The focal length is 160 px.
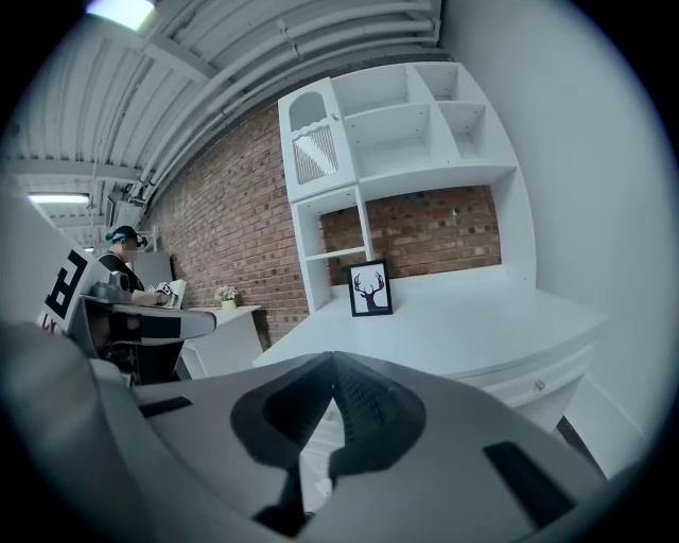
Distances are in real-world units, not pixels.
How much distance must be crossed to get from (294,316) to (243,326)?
355 mm

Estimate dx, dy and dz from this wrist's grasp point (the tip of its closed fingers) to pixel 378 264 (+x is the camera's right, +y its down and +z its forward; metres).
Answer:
(0.159, -0.088, 0.459)

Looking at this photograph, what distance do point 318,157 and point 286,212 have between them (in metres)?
0.496

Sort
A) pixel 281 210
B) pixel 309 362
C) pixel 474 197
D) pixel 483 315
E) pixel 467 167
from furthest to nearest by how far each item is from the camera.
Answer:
1. pixel 281 210
2. pixel 474 197
3. pixel 467 167
4. pixel 483 315
5. pixel 309 362

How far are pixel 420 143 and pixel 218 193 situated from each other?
158.7cm

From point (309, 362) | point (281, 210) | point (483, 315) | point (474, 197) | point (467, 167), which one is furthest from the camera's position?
point (281, 210)

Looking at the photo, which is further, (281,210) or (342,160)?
(281,210)

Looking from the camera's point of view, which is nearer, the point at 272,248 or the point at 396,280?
the point at 396,280

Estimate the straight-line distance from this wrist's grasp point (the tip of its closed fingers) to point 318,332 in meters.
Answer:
0.426

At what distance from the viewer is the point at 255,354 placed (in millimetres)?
1014

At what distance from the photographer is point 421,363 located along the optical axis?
27.3 cm

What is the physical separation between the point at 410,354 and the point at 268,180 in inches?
49.57

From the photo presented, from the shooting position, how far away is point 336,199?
2.170 ft

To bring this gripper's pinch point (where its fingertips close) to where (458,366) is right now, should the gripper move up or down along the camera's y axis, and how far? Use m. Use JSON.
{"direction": "down", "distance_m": 0.119}

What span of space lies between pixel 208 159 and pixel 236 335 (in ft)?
5.634

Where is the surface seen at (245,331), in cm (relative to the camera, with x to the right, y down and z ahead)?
(-61.6, 38.9, 97.3)

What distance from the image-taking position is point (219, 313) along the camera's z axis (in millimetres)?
1037

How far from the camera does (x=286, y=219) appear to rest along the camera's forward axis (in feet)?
3.274

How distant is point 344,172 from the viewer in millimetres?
547

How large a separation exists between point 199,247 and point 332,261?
1411 millimetres

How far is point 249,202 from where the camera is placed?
106.4 centimetres

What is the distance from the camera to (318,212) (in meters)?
0.802

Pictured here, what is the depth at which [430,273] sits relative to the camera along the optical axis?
0.807 meters

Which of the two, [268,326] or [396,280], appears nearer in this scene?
[396,280]

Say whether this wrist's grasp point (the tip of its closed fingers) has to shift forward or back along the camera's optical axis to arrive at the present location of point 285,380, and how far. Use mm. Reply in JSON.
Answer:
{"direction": "back", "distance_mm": 39}

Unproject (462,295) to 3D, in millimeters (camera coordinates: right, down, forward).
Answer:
(521, 87, 560)

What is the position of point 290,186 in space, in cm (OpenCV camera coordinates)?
(-19.6, -37.8, 61.9)
